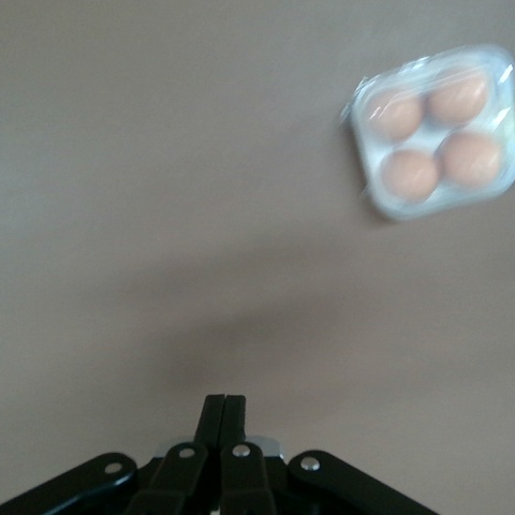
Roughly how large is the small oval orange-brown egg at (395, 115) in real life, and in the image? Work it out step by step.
Actual size ≈ 3.9 cm
Endpoints: (367, 115), (423, 115)
Size in pixels = 423 - 367 = 56 px
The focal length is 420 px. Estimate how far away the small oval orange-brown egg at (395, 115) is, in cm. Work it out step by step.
Depth = focal length · actual size / size in pixels = 420 · 3.9 / 56 = 29.2 cm
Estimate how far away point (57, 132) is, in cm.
36.3
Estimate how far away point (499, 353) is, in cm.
36.6
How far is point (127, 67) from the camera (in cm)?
34.2
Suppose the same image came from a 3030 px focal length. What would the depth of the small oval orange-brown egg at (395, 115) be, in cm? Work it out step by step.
Depth = focal length · actual size / size in pixels = 3030 · 3.9 / 56 = 211.0 cm
